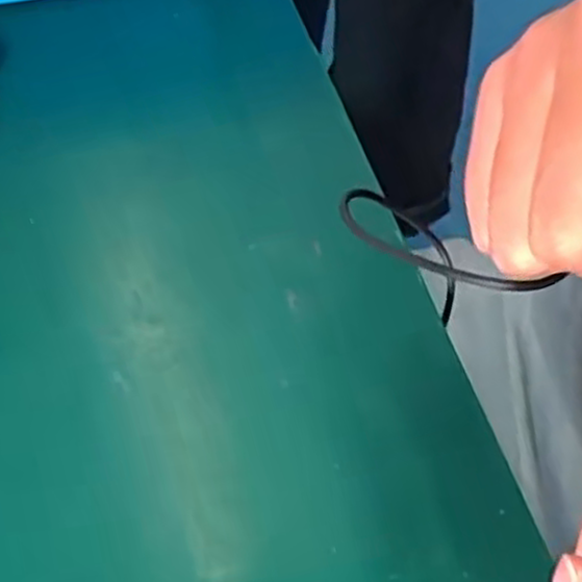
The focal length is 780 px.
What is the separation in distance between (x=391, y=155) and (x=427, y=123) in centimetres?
5.1

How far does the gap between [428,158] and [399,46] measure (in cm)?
20.9

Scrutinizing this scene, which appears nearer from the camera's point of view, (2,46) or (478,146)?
(478,146)

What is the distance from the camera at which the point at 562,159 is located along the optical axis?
0.152 meters

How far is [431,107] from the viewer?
0.863m

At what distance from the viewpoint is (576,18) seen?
15.6 cm

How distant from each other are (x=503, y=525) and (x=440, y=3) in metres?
0.562

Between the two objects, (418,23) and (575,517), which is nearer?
(575,517)

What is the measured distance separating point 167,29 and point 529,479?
289mm

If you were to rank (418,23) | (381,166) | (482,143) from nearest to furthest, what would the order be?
1. (482,143)
2. (418,23)
3. (381,166)

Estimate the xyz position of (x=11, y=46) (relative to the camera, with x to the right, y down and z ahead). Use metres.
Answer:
(-0.127, -0.110, 0.358)

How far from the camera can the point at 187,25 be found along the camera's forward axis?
0.383 meters

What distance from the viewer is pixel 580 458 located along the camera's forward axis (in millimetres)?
385

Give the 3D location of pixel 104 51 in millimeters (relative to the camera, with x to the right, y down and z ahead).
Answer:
(-87, -111, 370)

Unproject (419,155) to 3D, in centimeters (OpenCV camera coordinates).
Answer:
(14.6, -15.3, 91.6)

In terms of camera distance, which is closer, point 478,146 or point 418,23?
point 478,146

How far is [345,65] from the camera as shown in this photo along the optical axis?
72.2 centimetres

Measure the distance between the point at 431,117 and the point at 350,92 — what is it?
155 mm

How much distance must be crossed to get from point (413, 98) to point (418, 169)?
0.409 feet

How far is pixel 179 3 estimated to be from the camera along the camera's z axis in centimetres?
39.0

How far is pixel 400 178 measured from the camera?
0.923 m

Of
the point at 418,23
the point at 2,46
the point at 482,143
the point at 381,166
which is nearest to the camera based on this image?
the point at 482,143

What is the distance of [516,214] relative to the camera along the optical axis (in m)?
0.164
